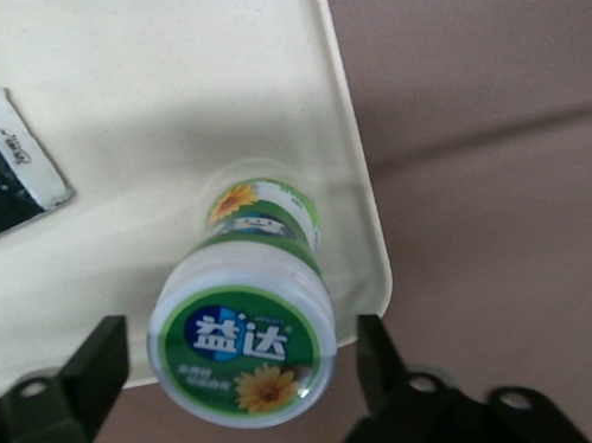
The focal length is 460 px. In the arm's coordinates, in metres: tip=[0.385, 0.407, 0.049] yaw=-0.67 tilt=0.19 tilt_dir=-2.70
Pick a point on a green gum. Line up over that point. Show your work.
Green gum: at (242, 341)
Spot straight below the gripper: (245, 325)
Gap right in the picture ≈ 0.004 m
Gap up in the picture ≈ 0.013 m (as if seen from straight overhead; perspective puts the point's pixel below the landing spot)
Picture right, in the arm's axes = (cos(yaw), sin(yaw)) = (cos(-0.67), sin(-0.67)) = (0.784, -0.621)
Picture up, in the arm's axes = (-sin(yaw), cos(yaw)) = (0.621, 0.784)
Move = gap right * picture right + gap up * picture up = 0.004 * (0.784, -0.621) + 0.013 * (0.621, 0.784) = (0.011, 0.008) m
Target = tip + move = (0.385, 0.407) + (0.011, 0.008) = (0.396, 0.415) m
Length of the move = sqrt(0.011^2 + 0.008^2) = 0.014 m
Lined up to begin with (within 0.02 m)? 0.014 < 0.02, so yes
